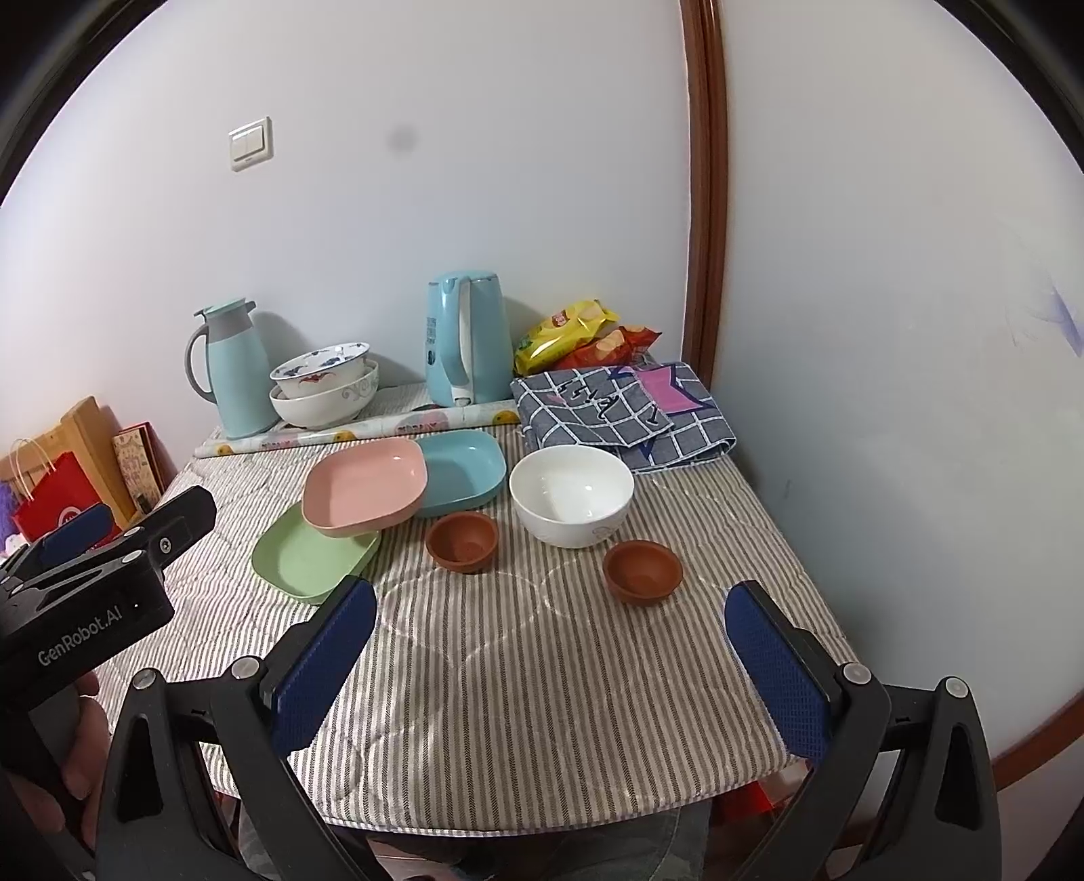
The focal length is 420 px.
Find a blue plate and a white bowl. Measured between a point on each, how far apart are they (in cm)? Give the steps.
Blue plate: pixel (461, 468), depth ≈ 51.5 cm
White bowl: pixel (571, 494), depth ≈ 44.8 cm
Gap across the image ≈ 13.6 cm
Depth gap = 51.5 − 44.8 = 6.7 cm
Straight-line distance = √(gap across the image² + depth gap²) = √(13.6² + 6.7²) = 15.2 cm
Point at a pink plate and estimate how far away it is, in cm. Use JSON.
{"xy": [366, 488], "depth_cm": 43.8}
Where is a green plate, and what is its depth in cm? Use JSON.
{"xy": [312, 556], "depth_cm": 39.4}
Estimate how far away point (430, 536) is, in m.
0.388
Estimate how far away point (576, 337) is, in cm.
63.7
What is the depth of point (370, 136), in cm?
48.7
